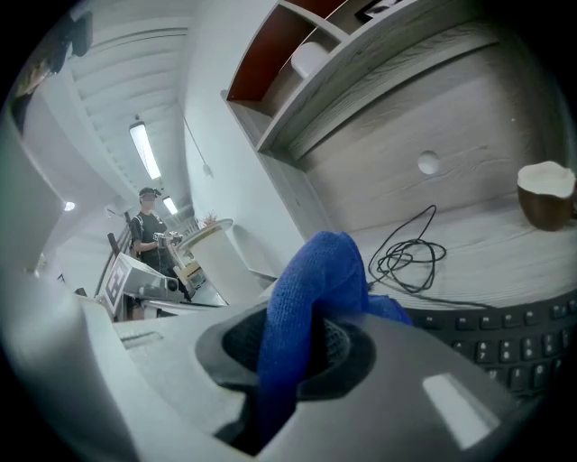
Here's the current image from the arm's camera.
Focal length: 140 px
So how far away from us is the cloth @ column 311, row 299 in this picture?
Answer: The depth is 0.079 meters.
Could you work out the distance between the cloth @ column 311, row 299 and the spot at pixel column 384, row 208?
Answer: Roughly 0.338 meters in a straight line.
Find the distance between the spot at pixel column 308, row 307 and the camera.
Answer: About 0.076 meters.
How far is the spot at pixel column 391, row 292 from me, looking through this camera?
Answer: About 0.146 meters.
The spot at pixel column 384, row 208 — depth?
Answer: I'd say 0.306 meters.
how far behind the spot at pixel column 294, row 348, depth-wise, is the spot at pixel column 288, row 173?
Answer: Around 0.307 meters deeper.
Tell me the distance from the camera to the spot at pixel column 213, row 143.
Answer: Depth: 0.857 meters.
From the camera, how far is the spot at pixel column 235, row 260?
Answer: 1.019 meters or so.
